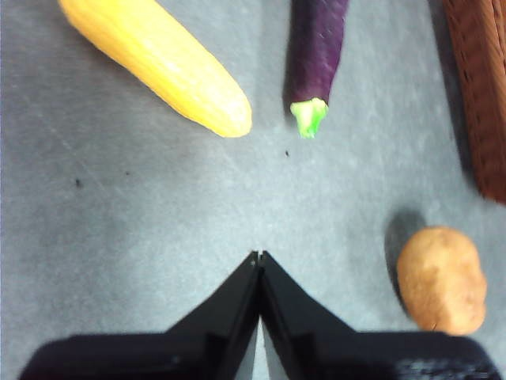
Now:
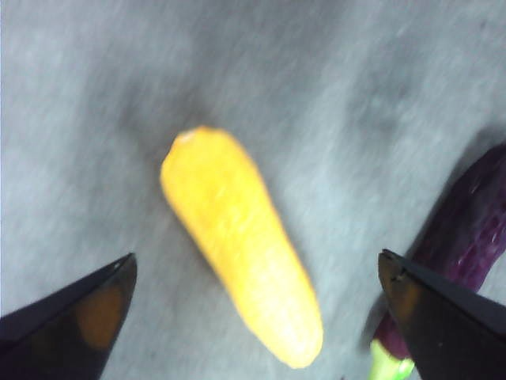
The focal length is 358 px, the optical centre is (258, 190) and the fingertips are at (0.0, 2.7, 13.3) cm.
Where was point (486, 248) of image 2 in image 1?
[332, 4]
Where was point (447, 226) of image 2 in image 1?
[302, 7]
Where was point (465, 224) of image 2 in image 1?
out of view
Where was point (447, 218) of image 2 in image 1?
[300, 2]
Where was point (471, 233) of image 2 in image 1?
out of view
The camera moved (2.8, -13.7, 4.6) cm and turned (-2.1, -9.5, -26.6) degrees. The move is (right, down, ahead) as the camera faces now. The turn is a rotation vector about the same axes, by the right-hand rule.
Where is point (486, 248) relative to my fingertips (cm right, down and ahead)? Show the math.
Same point in image 1: (332, 4)
Lens distortion: small
With the camera's turn undone = (332, 4) rotated by (2.1, 9.5, 26.6) degrees = (484, 46)
Shift in y = 46 - 248 = -202 px
Pixels from centre = 46 - 190 = -144 px
Depth = (focal length * move down - pixels from centre * move ahead) / shift = (358 * (-13.7) - (-144) * 4.6) / (-202) = (-4904.6 - (-662.4)) / (-202) = -4242.2 / (-202) = 21.0 cm
Right of the camera ≈ 13.2 cm
Down from the camera ≈ 3.4 cm
Offset = (right, down, depth) - fingertips = (13.2, 3.4, 21.0) - (0.0, 2.7, 13.3) = (13.2, 0.7, 7.7) cm
Would the fingertips close on that exact spot? no
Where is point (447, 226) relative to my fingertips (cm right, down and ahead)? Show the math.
Same point in image 1: (302, 7)
Lens distortion: small
With the camera's turn undone = (302, 7) rotated by (2.1, 9.5, 26.6) degrees = (451, 36)
Shift in y = 36 - 226 = -190 px
Pixels from centre = 36 - 190 = -154 px
Depth = (focal length * move down - pixels from centre * move ahead) / shift = (358 * (-13.7) - (-154) * 4.6) / (-190) = (-4904.6 - (-708.4)) / (-190) = -4196.2 / (-190) = 22.1 cm
Right of the camera ≈ 11.5 cm
Down from the camera ≈ 2.2 cm
Offset = (right, down, depth) - fingertips = (11.5, 2.2, 22.1) - (0.0, 2.7, 13.3) = (11.5, -0.5, 8.8) cm
Would the fingertips close on that exact spot? no
